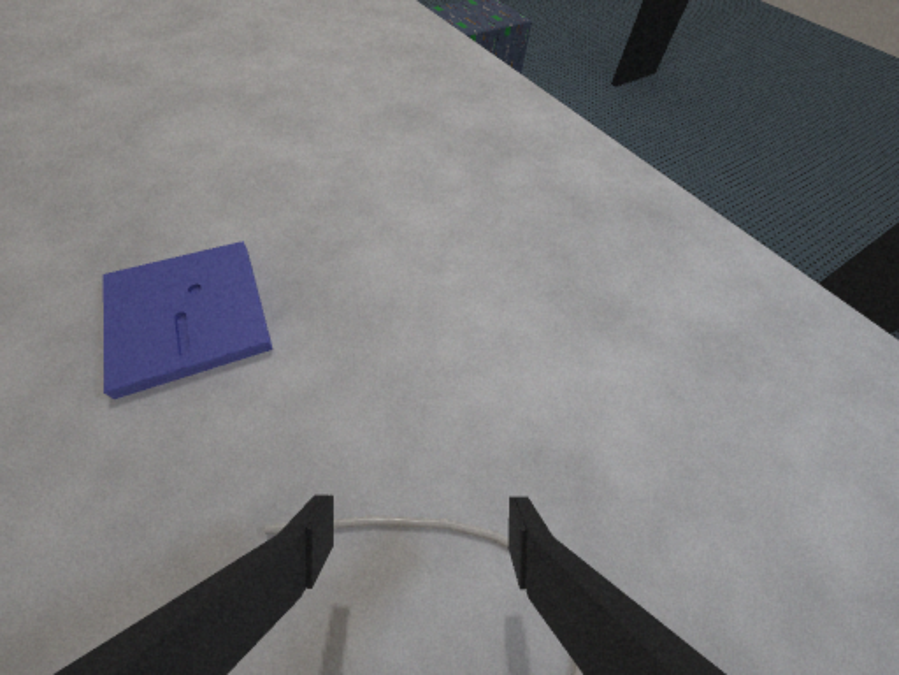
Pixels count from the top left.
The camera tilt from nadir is 33 deg.
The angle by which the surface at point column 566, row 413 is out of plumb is 90 deg.
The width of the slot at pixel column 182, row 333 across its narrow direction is 6 mm.
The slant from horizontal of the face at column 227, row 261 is 0 deg.
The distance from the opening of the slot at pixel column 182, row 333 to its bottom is 4 mm.
